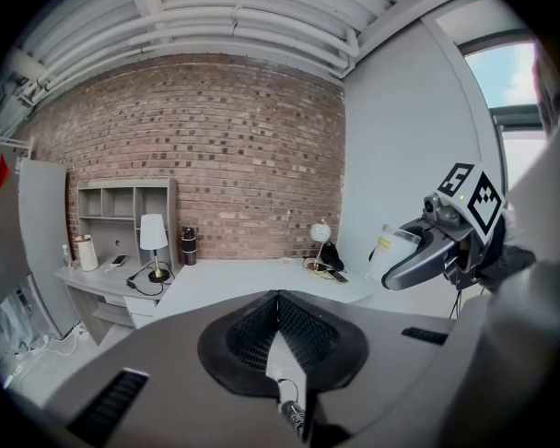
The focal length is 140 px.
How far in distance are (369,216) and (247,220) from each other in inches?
36.83

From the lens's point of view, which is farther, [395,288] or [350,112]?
[350,112]

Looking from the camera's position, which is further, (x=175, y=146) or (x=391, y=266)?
(x=175, y=146)

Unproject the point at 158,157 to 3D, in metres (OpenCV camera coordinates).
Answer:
(-0.850, -0.476, 0.734)

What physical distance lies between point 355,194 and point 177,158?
1.412 m

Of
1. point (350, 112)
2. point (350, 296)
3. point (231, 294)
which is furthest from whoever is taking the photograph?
point (350, 112)

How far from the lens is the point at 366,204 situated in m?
0.997

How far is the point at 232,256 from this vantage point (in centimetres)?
101.6

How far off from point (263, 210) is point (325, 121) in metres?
0.995

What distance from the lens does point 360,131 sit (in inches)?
39.12

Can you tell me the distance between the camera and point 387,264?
143mm

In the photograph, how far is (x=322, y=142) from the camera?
1093mm

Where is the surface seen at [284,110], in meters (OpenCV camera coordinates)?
(0.037, -0.926, 0.947)

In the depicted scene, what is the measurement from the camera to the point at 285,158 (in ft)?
3.338

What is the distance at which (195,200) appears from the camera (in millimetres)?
873

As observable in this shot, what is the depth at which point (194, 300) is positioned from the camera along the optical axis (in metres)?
0.523

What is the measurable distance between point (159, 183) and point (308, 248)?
1211 millimetres

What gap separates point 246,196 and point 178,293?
0.736m

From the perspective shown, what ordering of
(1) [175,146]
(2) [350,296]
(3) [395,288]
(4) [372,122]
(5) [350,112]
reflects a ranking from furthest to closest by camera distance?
(5) [350,112] → (4) [372,122] → (1) [175,146] → (2) [350,296] → (3) [395,288]

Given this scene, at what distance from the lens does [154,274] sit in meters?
0.615

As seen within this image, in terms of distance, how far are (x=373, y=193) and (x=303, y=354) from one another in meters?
1.153

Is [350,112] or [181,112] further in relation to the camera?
[350,112]

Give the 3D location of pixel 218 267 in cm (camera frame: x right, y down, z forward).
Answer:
(-41.1, 29.5, 86.3)
